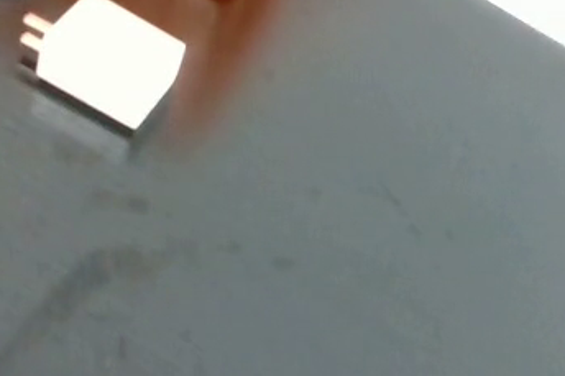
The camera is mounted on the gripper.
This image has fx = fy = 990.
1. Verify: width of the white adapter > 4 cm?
yep
